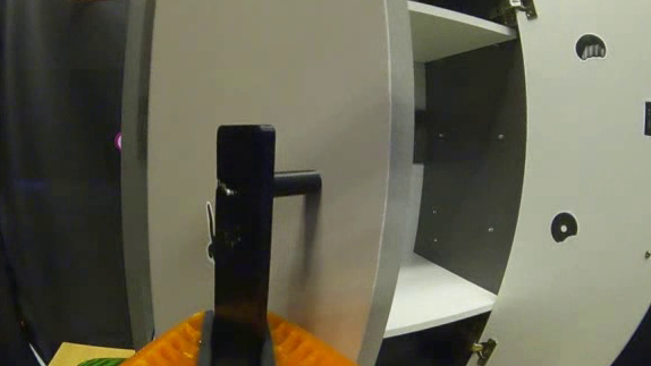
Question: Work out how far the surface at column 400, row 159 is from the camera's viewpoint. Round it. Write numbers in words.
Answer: Eleven centimetres.

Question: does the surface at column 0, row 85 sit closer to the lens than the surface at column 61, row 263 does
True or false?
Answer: True.

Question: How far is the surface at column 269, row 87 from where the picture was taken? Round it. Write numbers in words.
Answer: Fifteen centimetres.

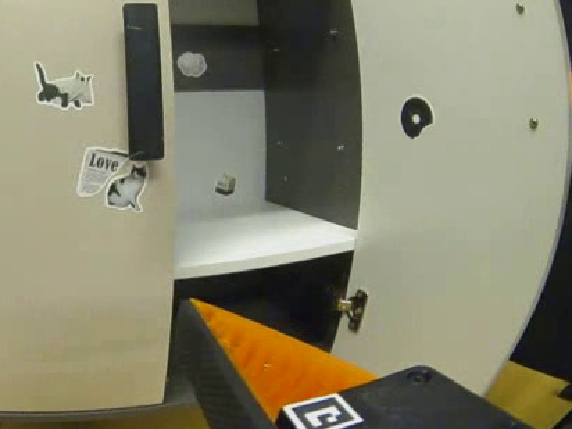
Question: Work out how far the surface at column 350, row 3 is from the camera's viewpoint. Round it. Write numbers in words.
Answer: Forty-eight centimetres.

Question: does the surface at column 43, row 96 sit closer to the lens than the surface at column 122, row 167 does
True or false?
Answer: True.

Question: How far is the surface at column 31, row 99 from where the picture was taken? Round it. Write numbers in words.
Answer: Thirty centimetres.

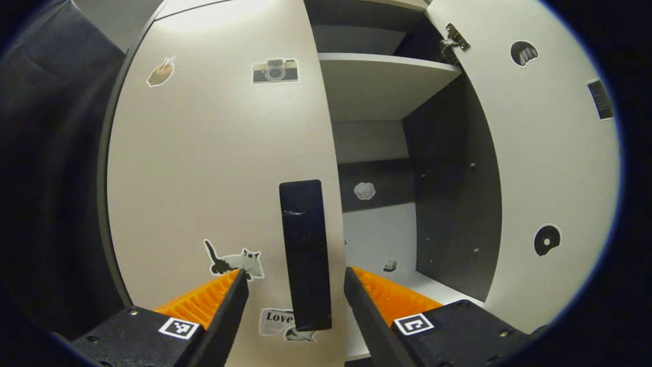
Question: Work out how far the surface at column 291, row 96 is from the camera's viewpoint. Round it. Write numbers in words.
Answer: Nineteen centimetres.

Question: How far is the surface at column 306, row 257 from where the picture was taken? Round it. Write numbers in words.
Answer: Fifteen centimetres.

